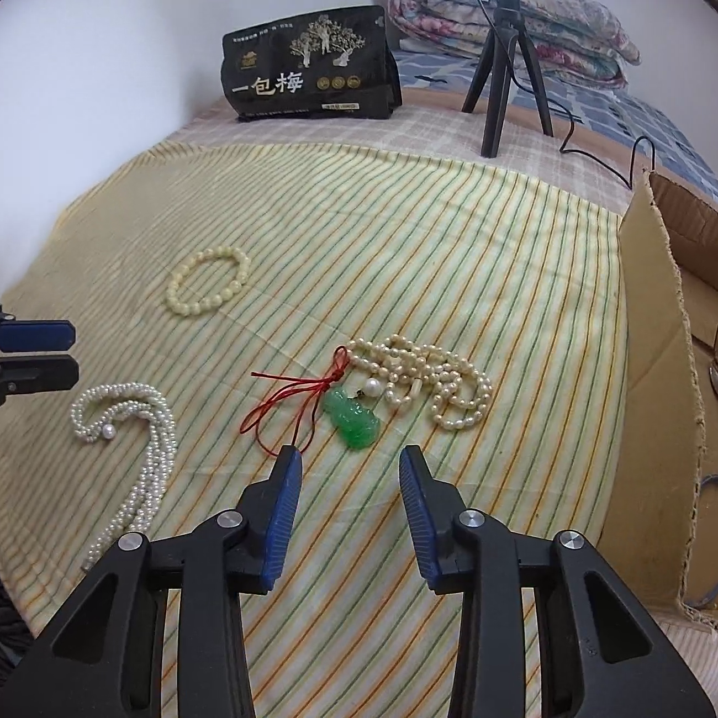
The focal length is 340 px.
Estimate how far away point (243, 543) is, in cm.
7.1
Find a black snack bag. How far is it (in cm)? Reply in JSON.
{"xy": [275, 83], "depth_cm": 31.1}
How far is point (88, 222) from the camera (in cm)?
28.8
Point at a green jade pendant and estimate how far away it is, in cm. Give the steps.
Position in the image: (355, 422)
Edge pixels: (332, 387), (371, 444)
Size in the image = √((371 - 332)² + (444 - 387)²) = 69 px
Physical size ≈ 3.1 cm
Depth = focal length × physical size / size in the image = 340 × 3.1 / 69 = 15.3 cm
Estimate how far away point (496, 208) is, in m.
0.204
